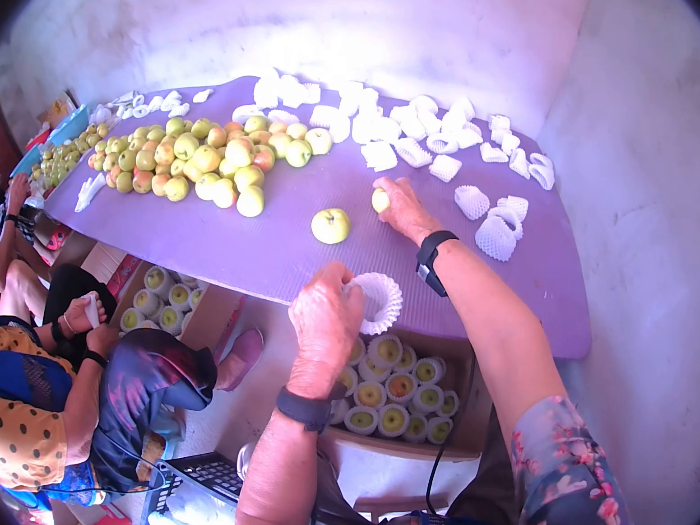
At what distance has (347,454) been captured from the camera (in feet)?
2.028

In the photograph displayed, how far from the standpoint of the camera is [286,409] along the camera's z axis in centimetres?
24.3

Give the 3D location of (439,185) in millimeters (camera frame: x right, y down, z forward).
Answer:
(199, -173, 581)

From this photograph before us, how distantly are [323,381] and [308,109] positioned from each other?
0.788m

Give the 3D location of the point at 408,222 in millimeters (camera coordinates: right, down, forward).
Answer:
(86, -60, 402)

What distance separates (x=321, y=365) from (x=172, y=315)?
64.5 cm

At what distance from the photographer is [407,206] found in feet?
1.384

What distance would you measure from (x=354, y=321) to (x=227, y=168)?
1.482ft

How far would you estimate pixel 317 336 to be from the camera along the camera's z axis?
0.883 ft

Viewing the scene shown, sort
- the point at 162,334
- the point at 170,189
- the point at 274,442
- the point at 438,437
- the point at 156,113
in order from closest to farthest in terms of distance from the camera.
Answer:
the point at 274,442 → the point at 162,334 → the point at 170,189 → the point at 438,437 → the point at 156,113

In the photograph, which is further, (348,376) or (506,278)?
(348,376)

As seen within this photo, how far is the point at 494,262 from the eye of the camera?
479mm

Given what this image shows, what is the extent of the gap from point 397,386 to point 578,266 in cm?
53.5

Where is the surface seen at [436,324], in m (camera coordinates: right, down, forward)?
(0.131, 0.094, 0.398)

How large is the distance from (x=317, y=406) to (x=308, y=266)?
0.261 metres

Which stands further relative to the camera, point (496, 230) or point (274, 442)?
point (496, 230)

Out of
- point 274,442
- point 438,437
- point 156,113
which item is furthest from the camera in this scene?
point 156,113

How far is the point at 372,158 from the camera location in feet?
1.963

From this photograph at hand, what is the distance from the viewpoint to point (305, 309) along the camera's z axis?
11.26 inches

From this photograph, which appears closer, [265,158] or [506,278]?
[506,278]

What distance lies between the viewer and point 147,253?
1.573 feet

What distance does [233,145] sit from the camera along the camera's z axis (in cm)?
48.6

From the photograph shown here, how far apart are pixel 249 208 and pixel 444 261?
0.372m
